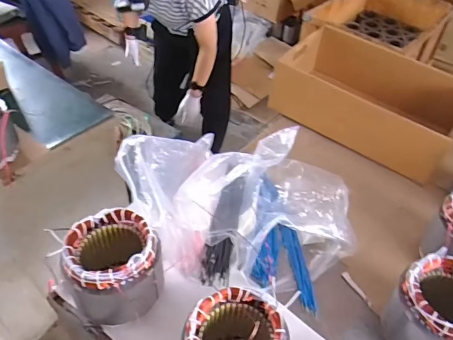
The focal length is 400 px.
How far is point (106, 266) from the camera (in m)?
0.622
